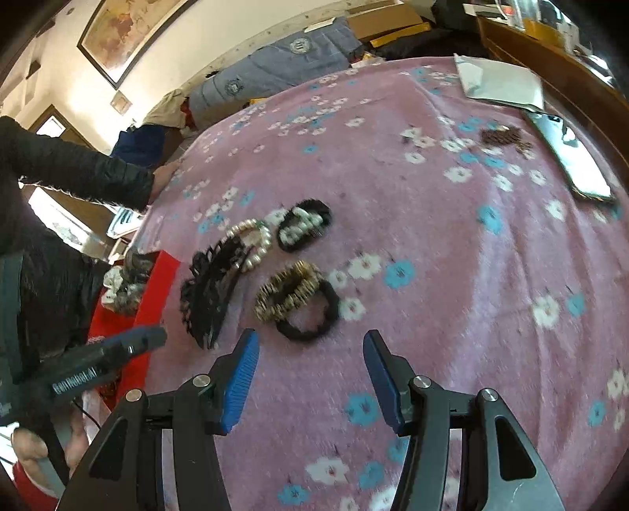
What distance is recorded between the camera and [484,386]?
0.106 metres

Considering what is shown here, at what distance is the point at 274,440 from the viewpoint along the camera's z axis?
144 millimetres

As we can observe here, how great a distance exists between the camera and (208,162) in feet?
1.442

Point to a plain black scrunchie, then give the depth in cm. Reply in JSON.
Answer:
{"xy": [314, 314], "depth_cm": 18.1}

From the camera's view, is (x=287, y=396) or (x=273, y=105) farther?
(x=273, y=105)

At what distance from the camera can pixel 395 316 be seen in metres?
0.154

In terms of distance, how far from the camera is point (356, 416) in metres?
0.133

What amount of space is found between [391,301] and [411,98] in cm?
30.6

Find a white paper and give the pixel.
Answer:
(499, 84)

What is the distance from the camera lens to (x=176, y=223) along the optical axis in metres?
0.366

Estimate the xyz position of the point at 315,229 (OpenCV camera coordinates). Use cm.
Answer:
(0.4, -3.6, 20.8)

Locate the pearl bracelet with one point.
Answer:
[261,245]

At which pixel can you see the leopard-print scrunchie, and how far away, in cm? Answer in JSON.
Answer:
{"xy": [286, 295], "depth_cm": 19.2}

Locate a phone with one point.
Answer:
(569, 161)

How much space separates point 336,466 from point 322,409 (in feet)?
0.142

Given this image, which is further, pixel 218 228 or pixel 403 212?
pixel 218 228

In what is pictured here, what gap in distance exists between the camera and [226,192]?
33.3cm

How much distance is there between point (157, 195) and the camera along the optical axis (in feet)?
1.588

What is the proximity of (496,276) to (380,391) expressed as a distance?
4.78 inches

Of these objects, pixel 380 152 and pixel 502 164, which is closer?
pixel 502 164

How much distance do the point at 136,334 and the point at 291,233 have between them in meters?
0.161

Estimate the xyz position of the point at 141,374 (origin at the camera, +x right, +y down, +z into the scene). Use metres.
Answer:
(-0.214, 0.131, 0.228)
